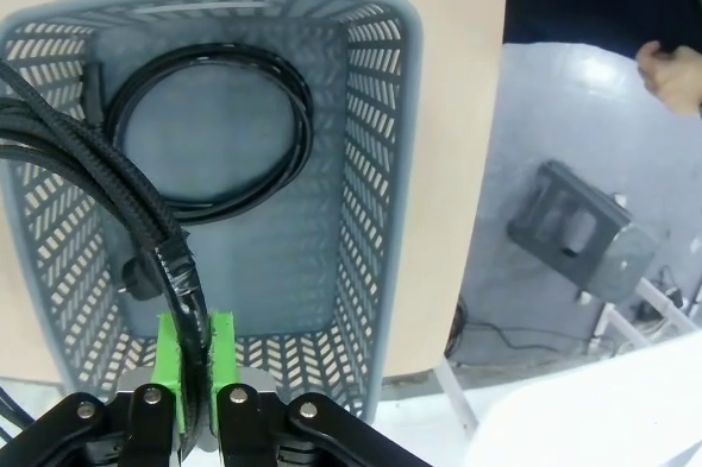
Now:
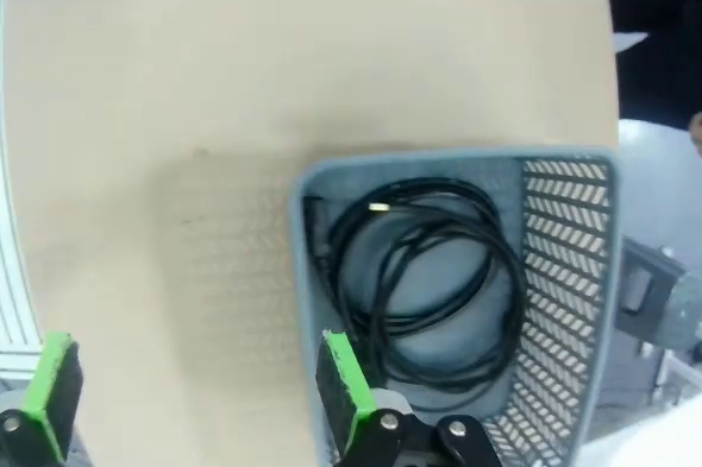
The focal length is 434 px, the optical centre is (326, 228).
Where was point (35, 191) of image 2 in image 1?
out of view
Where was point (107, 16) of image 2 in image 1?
out of view
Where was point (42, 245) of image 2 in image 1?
out of view
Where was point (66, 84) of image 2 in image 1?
out of view
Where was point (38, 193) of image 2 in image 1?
out of view
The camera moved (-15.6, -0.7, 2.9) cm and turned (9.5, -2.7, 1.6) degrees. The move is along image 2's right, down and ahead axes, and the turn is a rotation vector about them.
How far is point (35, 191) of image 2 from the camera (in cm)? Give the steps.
Same point in image 1: out of view, so can't triangulate
Depth by eye: about 30.7 cm
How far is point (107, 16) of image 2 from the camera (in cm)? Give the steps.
Same point in image 1: out of view, so can't triangulate
Depth by eye: about 28.2 cm
